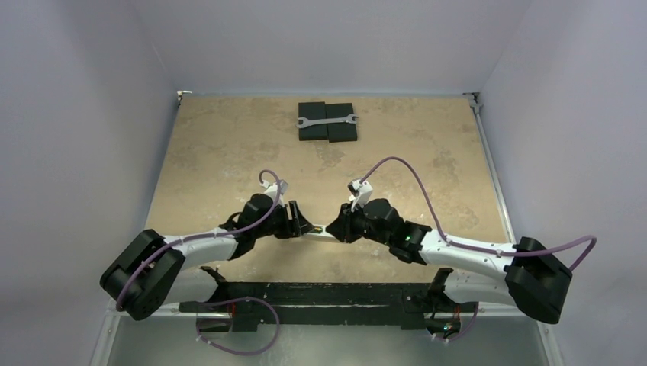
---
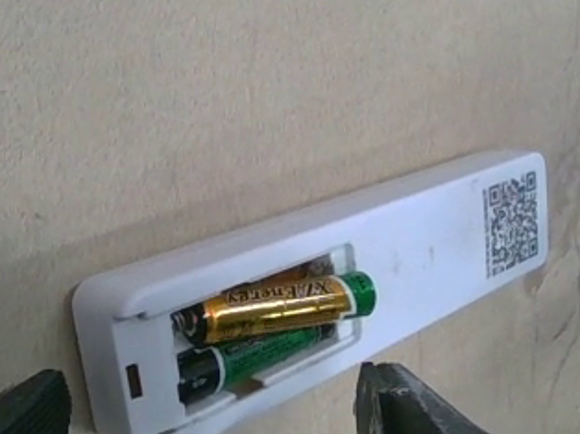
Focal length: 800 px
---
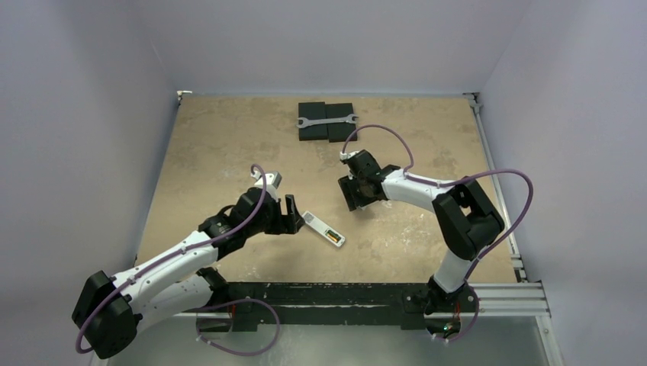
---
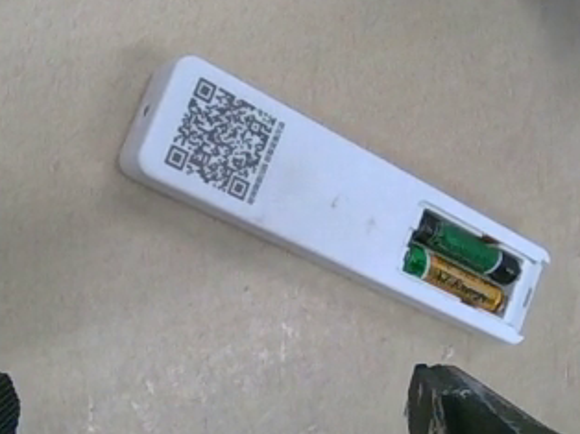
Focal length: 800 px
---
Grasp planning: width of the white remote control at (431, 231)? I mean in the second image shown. 3.8 cm
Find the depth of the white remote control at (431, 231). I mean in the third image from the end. 19.8 cm
